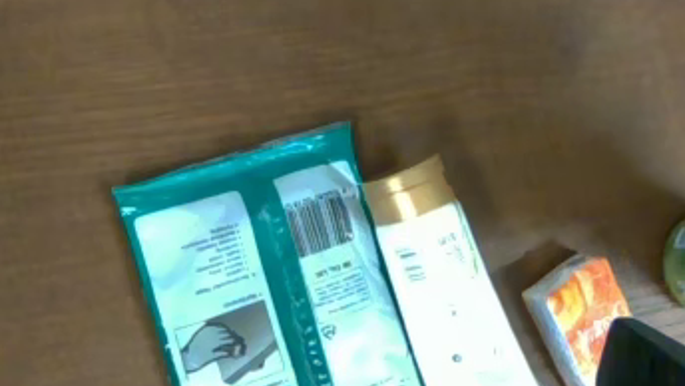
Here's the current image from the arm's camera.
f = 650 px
- what is distance of point column 453, row 367 to the camera
- Approximately 37.7 cm
- Depth estimate for point column 283, row 251, please.
- Approximately 36.7 cm
- How far do you reckon point column 30, row 323 is from point column 186, row 168?
- Approximately 11.6 cm
- what is distance of point column 678, row 22 to the camera
- Approximately 47.8 cm
- Depth comparison between point column 536, row 359 and point column 116, row 110: which is farther?
- Point column 536, row 359
